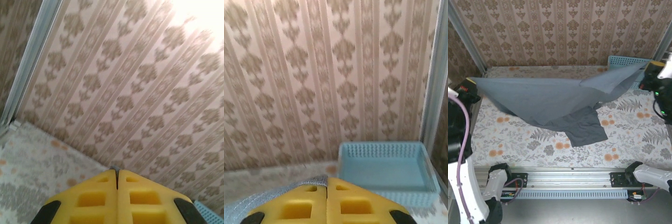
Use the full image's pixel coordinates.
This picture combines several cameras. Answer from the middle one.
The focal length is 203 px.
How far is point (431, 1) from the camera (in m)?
0.533
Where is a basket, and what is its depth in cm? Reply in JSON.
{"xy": [384, 168], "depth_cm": 73.9}
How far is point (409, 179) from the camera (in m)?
0.688
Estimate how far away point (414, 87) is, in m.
0.672
